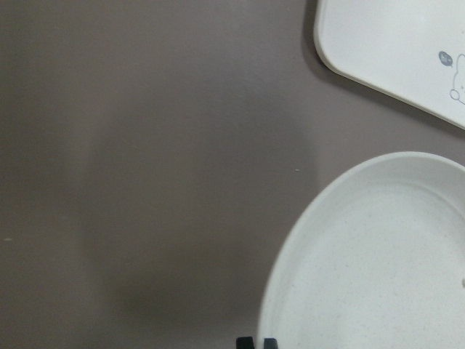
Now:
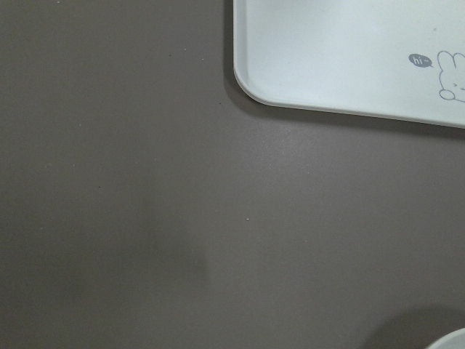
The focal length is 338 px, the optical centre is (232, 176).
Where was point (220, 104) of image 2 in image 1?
[295, 59]
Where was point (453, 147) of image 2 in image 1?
[446, 140]
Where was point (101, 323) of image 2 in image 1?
[182, 236]
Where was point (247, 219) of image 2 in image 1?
[299, 169]
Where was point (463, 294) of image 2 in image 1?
hidden
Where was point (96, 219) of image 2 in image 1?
[184, 145]
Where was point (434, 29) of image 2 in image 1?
[462, 32]
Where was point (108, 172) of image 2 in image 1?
[197, 103]
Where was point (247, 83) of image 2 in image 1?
[320, 45]
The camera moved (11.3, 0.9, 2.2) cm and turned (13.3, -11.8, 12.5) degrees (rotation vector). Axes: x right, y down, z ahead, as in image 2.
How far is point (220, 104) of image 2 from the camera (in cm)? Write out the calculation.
Same point in image 1: (295, 59)
Lens distortion: small
With the camera's turn undone = (295, 59) rotated by (-13.3, 11.8, -12.5) degrees = (346, 119)
Shift in x = 346 - 220 = 126 px
Pixels from centre = 346 - 232 = 114 px
Depth = (focal length × move right - pixels from centre × move ahead) / shift = (338 × 11.3 - 114 × 2.2) / 126 = (3819.4 - 250.8) / 126 = 3568.6 / 126 = 28.3 cm
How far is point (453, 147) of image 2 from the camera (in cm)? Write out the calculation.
Same point in image 1: (446, 140)
Lens distortion: small
With the camera's turn undone = (446, 140) rotated by (-13.3, 11.8, -12.5) degrees = (548, 158)
Shift in x = 548 - 453 = 95 px
Pixels from centre = 548 - 232 = 316 px
Depth = (focal length × move right - pixels from centre × move ahead) / shift = (338 × 11.3 - 316 × 2.2) / 95 = (3819.4 - 695.2) / 95 = 3124.2 / 95 = 32.9 cm
